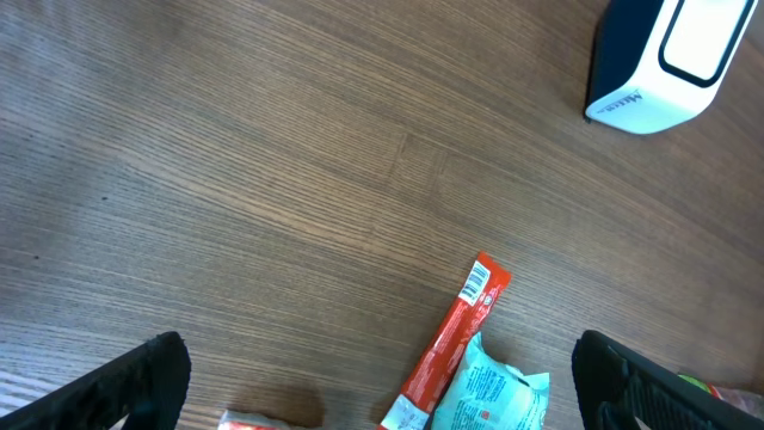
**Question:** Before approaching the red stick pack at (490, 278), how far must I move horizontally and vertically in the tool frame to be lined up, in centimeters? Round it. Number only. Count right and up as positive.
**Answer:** (9, -11)

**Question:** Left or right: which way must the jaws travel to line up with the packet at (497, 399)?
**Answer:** right

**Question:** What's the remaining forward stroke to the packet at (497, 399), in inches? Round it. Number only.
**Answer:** 5

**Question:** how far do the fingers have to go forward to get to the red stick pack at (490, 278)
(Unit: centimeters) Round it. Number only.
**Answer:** 19

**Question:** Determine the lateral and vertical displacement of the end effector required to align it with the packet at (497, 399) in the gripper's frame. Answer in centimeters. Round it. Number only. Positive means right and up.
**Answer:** (8, -16)

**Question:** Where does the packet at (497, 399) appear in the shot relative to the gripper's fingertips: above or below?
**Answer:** below

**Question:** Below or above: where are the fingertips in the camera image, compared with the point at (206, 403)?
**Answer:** above

